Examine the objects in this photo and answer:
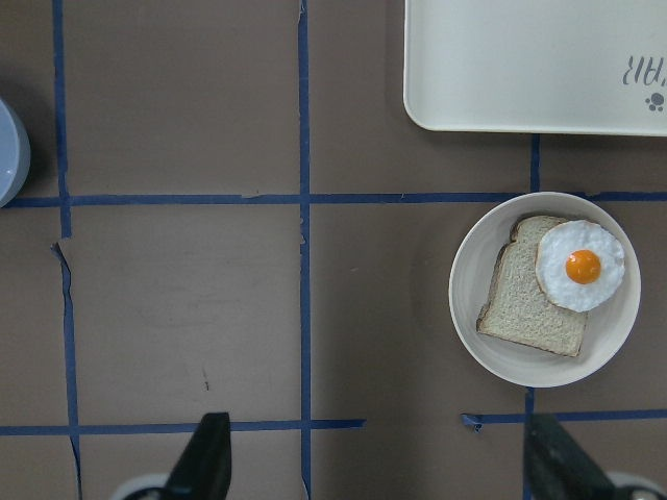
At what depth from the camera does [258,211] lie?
19.29 inches

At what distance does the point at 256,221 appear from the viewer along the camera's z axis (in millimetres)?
490

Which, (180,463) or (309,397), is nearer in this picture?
(180,463)

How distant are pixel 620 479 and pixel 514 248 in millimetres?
289

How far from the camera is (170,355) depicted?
1.623ft

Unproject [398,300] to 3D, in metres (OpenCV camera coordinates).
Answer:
(0.065, 0.050, 0.502)

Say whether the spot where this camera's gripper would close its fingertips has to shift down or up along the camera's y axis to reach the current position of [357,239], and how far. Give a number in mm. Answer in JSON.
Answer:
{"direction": "up", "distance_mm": 71}

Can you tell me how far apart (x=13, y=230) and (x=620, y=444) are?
67.3 cm

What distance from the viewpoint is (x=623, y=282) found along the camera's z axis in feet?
1.62

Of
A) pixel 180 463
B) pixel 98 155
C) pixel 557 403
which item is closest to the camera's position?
pixel 180 463

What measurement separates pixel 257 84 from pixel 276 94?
2.1cm

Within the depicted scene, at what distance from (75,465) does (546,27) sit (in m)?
0.66

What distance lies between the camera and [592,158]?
503mm

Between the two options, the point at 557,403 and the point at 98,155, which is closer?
the point at 98,155

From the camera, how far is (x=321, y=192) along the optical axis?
49.1 cm

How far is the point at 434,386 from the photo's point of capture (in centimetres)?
51.0

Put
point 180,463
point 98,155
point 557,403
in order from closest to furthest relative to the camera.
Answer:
point 180,463
point 98,155
point 557,403

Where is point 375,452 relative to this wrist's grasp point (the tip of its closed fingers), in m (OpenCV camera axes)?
(0.029, 0.155, 0.351)

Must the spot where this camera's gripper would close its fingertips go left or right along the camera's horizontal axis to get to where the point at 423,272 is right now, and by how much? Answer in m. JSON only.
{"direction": "right", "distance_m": 0.078}

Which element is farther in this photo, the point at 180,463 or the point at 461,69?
the point at 461,69

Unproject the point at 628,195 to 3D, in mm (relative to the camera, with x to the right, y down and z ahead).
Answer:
(308, -60, 507)

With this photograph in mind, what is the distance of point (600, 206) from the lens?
1.663 ft

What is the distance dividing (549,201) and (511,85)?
0.12m

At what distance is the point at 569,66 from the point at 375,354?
357mm

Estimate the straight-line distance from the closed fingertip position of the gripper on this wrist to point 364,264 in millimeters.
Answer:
341

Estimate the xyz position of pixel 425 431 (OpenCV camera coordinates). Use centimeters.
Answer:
(9.5, 19.1, 51.2)

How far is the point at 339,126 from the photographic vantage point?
0.49m
